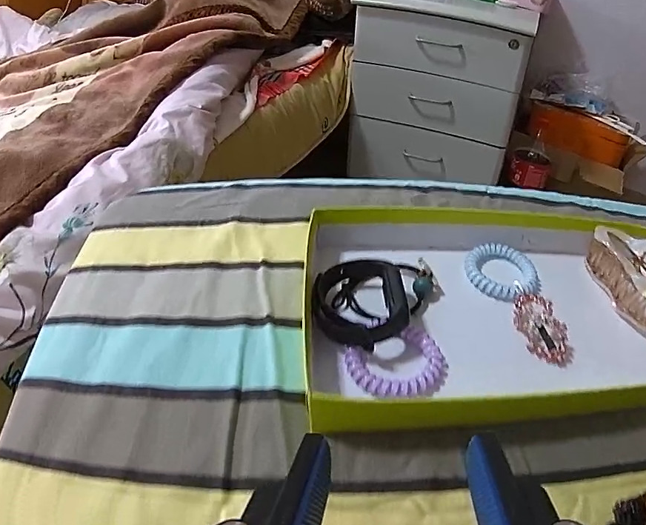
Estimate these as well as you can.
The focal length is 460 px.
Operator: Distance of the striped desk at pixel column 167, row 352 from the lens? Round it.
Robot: 26 cm.
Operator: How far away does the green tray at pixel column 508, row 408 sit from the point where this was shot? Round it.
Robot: 20 cm.
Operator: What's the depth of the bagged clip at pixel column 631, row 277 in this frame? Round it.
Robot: 25 cm.
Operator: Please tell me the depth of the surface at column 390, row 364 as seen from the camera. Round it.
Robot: 25 cm.
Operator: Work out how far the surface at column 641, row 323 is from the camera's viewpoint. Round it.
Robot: 26 cm.
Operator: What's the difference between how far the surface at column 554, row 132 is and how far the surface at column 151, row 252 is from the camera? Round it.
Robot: 76 cm.
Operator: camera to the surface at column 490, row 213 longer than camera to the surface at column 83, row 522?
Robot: Yes.
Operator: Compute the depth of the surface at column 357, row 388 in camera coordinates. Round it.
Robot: 24 cm.
